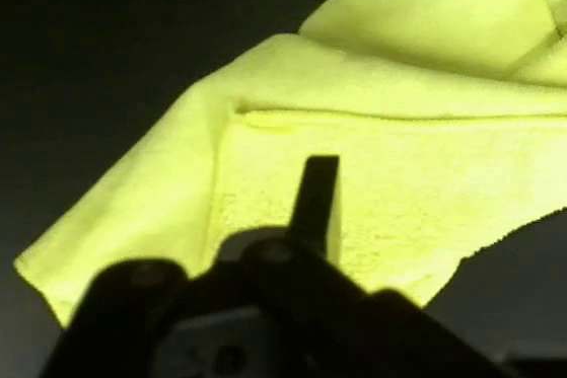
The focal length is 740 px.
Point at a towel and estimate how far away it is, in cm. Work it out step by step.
Position in the image: (494, 84)
Edge pixels: (291, 34), (443, 284)
Apparent size = sqrt((443 - 291)**2 + (284 - 34)**2) = 293 px
True size ~ 13.4 cm
Distance = focal length * true size / apparent size = 740 * 13.4 / 293 = 33.8 cm
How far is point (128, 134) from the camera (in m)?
0.355
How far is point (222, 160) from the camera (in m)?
0.333
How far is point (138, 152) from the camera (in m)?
0.336
